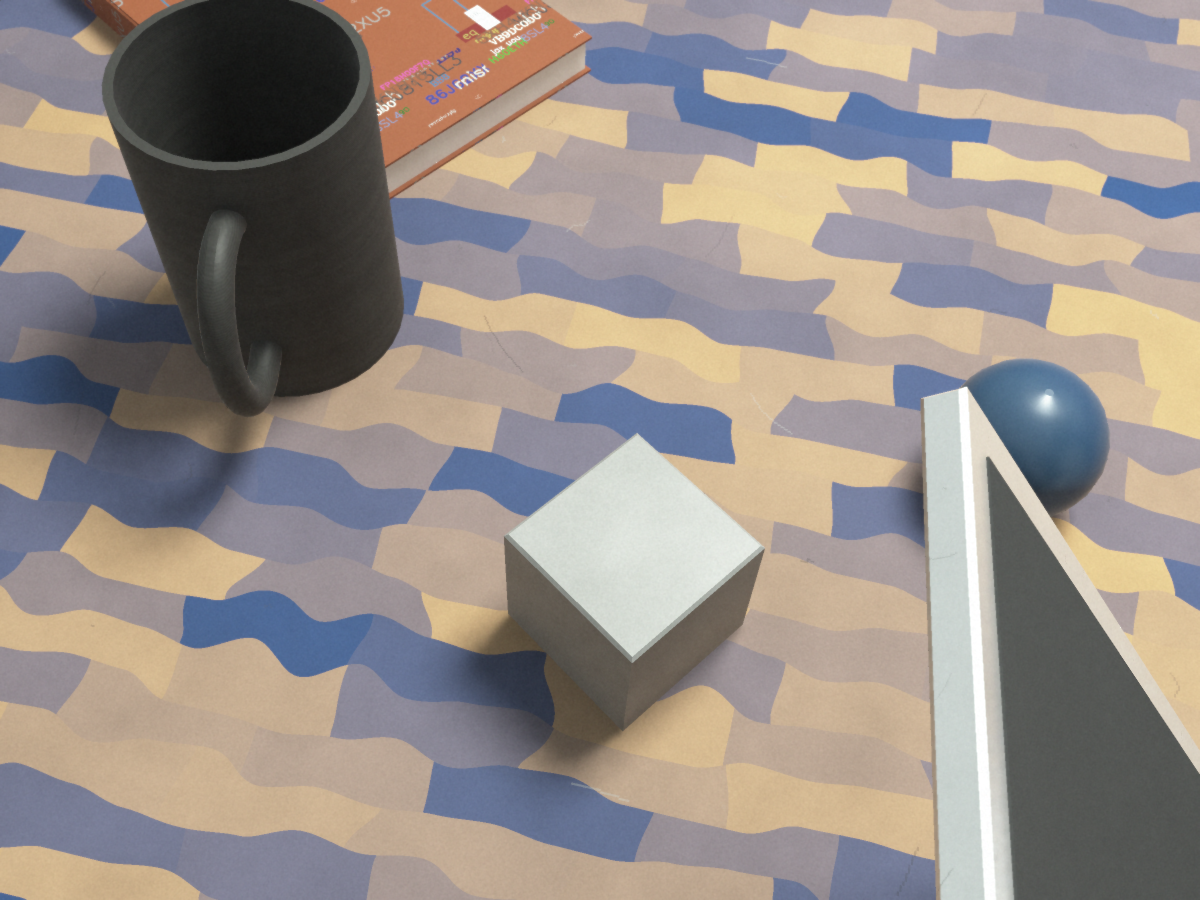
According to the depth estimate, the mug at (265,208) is 36.4 cm from the camera.
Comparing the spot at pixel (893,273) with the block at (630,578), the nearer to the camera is the block at (630,578).
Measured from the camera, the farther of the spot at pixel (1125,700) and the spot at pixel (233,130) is the spot at pixel (233,130).
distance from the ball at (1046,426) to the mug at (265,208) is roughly 23.1 cm
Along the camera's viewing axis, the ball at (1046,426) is 38.3 cm out.
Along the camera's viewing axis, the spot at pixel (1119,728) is 25.6 cm out.
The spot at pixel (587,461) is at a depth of 42.8 cm.
